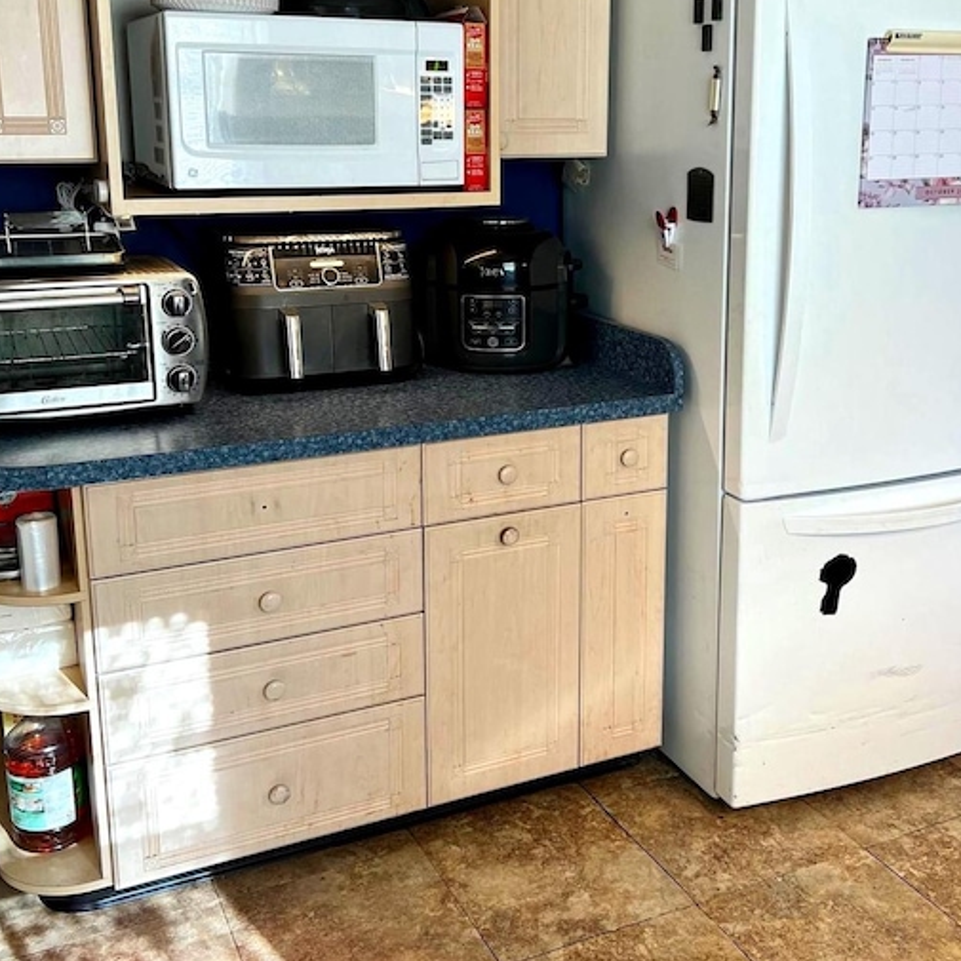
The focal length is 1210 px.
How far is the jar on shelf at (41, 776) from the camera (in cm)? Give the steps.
Edges: (41, 716), (50, 853)
True size ≈ 24.3 cm
Apparent size = √((50 - 41)² + (853 - 716)²) = 137 px
Distance from the camera = focal length · true size / apparent size = 1210 · 24.3 / 137 = 214.6 cm
